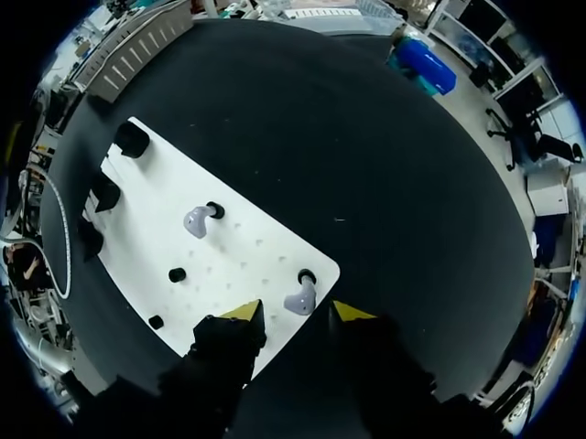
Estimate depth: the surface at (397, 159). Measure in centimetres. 14.5
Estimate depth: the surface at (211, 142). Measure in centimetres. 14.7
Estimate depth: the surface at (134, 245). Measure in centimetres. 13.5
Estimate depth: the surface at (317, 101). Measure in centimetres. 14.8
